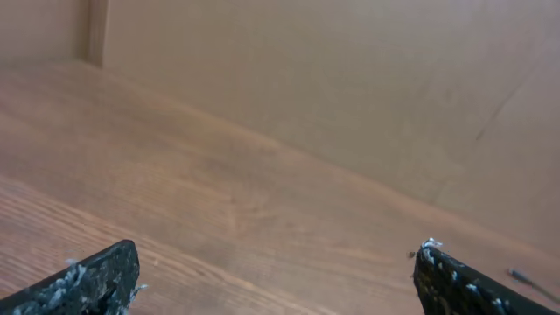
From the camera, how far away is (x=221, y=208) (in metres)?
0.390

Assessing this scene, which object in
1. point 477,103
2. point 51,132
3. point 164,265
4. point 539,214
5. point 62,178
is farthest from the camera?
point 539,214

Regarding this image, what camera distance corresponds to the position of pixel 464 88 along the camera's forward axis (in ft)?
1.778

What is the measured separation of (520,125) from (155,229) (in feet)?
2.190

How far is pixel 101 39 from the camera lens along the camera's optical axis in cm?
62.9

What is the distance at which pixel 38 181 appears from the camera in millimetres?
321

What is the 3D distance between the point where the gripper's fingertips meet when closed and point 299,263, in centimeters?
27.6

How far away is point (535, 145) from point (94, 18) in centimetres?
95.8

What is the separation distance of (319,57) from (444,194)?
1.344ft

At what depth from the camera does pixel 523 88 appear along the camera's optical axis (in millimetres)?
524

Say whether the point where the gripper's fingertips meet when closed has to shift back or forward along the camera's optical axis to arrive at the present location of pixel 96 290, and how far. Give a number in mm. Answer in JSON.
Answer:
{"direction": "back", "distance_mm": 21}

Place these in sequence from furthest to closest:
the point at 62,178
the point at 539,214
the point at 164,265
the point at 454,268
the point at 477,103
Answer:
the point at 539,214 → the point at 477,103 → the point at 62,178 → the point at 164,265 → the point at 454,268

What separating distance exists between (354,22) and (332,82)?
0.117m

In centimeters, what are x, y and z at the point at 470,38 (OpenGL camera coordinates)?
(34.1, 21.5, -50.8)

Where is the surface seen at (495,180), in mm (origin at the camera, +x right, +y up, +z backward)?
(458, -48, -601)

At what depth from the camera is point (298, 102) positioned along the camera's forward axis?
60.7cm

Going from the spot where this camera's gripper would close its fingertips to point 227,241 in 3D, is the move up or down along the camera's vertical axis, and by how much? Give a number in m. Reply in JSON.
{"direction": "down", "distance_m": 0.067}

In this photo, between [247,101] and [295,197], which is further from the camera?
[247,101]

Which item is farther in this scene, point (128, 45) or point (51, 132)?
point (128, 45)

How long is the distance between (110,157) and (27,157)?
0.291 feet

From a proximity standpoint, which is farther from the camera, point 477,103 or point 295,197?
point 477,103

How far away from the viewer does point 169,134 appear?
0.507 metres

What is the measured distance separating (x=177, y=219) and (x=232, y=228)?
0.225 feet

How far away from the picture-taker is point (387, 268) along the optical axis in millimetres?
401

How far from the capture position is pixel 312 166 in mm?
593

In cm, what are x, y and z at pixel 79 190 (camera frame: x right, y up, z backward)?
(-23.7, -3.8, -33.0)

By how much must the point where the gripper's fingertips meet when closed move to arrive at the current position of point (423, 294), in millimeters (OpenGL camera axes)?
(47, -10, 5)
